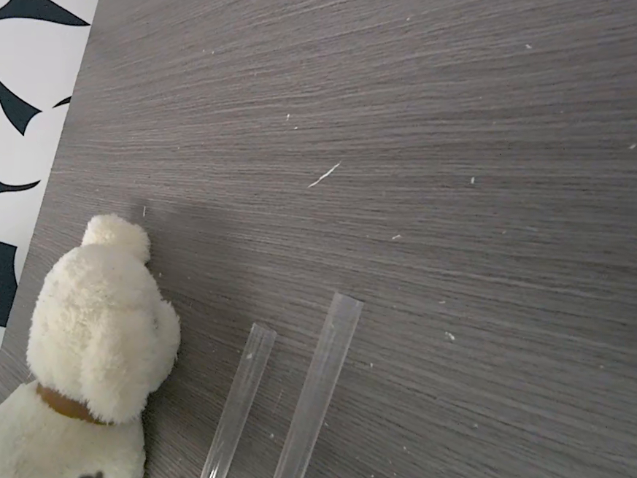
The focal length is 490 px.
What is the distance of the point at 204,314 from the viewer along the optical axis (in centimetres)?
35.3

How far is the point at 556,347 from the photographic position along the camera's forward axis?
0.24m

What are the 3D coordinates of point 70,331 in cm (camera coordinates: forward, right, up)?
(27.4, -15.1, -5.5)

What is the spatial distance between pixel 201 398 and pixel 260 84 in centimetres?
22.1

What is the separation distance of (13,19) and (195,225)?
438 mm

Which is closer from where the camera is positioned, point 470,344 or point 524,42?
point 470,344

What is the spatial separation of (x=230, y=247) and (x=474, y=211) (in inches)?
6.22

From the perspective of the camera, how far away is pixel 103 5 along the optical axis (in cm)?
60.6

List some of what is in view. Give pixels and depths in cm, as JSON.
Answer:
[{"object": "plush dog", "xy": [84, 387], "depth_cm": 27.2}]

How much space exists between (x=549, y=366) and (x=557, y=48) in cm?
13.3

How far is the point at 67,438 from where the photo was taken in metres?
0.28

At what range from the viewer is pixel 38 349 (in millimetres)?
287

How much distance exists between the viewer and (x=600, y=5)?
0.26 metres

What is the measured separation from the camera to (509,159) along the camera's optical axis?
26.7 centimetres

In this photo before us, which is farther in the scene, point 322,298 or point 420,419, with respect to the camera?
point 322,298

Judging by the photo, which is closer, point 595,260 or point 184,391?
point 595,260

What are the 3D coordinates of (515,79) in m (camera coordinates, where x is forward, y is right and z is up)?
(0.275, 0.086, 0.072)

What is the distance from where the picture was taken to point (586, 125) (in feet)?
0.83
